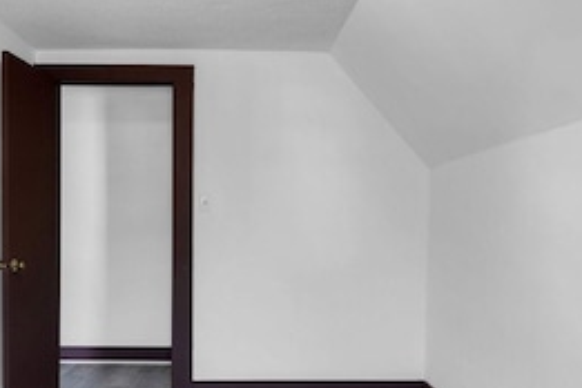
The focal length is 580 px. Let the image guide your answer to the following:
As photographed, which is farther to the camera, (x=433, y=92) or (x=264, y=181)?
(x=264, y=181)

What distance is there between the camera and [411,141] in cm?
368

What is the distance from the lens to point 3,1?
2817 mm

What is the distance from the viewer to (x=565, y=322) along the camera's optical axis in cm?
211

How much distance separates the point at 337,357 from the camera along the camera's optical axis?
366 cm

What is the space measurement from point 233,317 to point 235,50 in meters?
1.68

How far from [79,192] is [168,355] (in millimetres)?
1496

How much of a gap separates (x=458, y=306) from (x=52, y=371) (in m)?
2.41

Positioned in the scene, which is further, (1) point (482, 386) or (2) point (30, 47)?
(2) point (30, 47)

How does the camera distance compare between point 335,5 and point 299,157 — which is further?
point 299,157

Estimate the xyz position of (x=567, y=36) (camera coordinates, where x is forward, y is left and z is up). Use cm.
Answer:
(184, -82, 47)

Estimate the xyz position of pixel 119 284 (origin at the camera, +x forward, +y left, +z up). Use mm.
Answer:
(4607, 1401, -736)

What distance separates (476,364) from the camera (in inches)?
114

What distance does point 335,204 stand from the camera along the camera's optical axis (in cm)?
371

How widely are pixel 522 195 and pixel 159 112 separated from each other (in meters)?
3.04

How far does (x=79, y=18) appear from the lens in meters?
3.07

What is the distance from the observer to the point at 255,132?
3.69m

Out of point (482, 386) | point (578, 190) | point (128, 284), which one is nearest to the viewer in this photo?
point (578, 190)

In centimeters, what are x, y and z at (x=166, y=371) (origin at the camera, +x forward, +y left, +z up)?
(436, 97, -136)

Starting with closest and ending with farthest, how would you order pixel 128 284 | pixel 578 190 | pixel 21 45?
pixel 578 190 < pixel 21 45 < pixel 128 284

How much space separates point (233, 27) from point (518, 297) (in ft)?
6.62

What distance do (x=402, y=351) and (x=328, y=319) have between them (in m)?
0.51

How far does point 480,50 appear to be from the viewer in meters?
2.30
